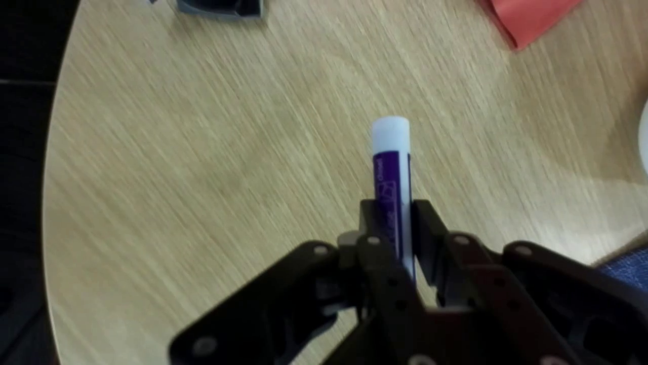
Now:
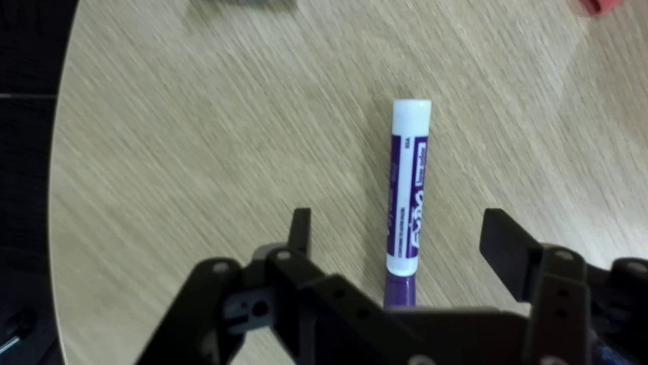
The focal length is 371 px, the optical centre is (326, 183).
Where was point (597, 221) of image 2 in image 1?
[514, 220]
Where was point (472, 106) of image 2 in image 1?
[413, 118]
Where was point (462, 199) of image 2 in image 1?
hidden
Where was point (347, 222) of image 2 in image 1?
[304, 211]
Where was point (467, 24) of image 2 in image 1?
[410, 50]
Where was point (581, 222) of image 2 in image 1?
[501, 220]
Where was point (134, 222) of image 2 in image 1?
[119, 202]
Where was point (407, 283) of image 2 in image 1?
moved
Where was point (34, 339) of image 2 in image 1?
[9, 317]
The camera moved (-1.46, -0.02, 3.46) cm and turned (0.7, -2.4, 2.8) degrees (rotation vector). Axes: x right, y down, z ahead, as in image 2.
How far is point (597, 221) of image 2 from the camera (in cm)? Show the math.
Same point in image 1: (514, 220)
Lens distortion: small
Corrected for the turn = (514, 220) rotated by (-0.7, 2.4, -2.8) degrees = (536, 216)
Shift in x = 536 − 597 = -61 px
Pixels from centre = 536 − 326 = 210 px
Depth = (focal length × move right − pixels from centre × move ahead) / shift = (371 × (-1.46) − 210 × 3.46) / (-61) = (-541.66 − 726.6) / (-61) = -1268.26 / (-61) = 20.8 cm
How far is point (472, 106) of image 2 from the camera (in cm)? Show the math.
Same point in image 1: (413, 118)
Lens distortion: small
Corrected for the turn = (413, 118) rotated by (-0.7, 2.4, -2.8) degrees = (426, 117)
Shift in x = 426 − 472 = -46 px
Pixels from centre = 426 − 326 = 100 px
Depth = (focal length × move right − pixels from centre × move ahead) / shift = (371 × (-1.46) − 100 × 3.46) / (-46) = (-541.66 − 346) / (-46) = -887.66 / (-46) = 19.3 cm
